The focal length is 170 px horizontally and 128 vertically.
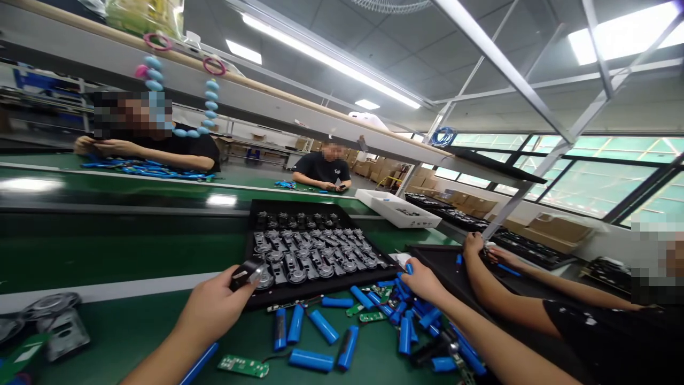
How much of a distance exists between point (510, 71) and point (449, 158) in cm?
25.9

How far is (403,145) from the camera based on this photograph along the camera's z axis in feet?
1.334

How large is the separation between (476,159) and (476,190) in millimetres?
6012

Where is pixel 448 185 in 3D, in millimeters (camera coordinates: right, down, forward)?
(3300, -173, 5447)

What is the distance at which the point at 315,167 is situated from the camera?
1.372 metres

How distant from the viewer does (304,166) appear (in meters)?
1.323

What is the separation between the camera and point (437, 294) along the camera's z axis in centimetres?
34.0

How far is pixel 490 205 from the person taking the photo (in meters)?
4.212

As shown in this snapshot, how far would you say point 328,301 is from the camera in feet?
1.159

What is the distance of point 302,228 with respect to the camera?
0.609m

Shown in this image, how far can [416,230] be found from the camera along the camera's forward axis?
3.667 ft

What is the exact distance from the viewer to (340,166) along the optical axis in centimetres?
148.5

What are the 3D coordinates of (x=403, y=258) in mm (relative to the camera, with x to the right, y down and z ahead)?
(196, 315, 575)

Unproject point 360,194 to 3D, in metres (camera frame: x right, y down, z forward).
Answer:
(0.092, 0.044, 1.187)
